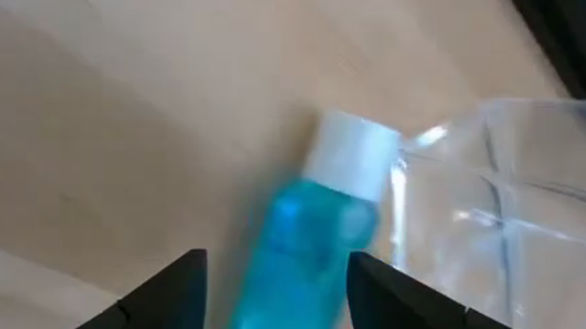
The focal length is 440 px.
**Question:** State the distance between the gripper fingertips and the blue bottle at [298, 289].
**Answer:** About 1.0 cm.

